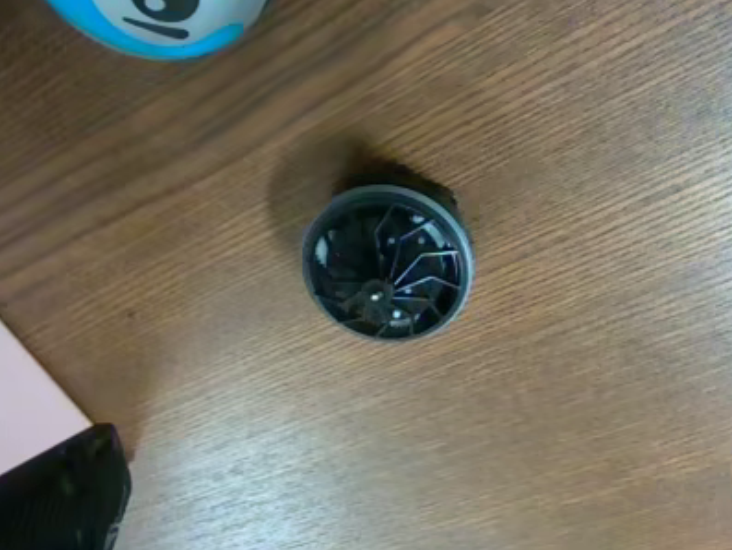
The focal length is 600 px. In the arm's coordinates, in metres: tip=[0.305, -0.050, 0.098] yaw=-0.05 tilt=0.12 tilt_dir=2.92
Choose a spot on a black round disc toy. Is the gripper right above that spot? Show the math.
Black round disc toy: at (386, 251)
Going straight down, the gripper lands at: (451, 239)
Gap right in the picture ≈ -0.019 m
Gap up in the picture ≈ -0.004 m
Picture right, in the arm's axes = (cos(yaw), sin(yaw)) = (cos(-0.05), sin(-0.05)) = (0.999, -0.050)
Picture up, in the arm's axes = (-sin(yaw), cos(yaw)) = (0.050, 0.999)
Move = gap right · picture right + gap up · picture up = -0.019 · (0.999, -0.050) + (-0.004) · (0.050, 0.999) = (-0.019, -0.003) m
New position = tip + move = (0.305, -0.050) + (-0.019, -0.003) = (0.286, -0.053) m
Distance to move = √((-0.019)² + (-0.003)²) = 0.019 m
Lined up (within 0.02 m)? 0.019 < 0.02, so yes
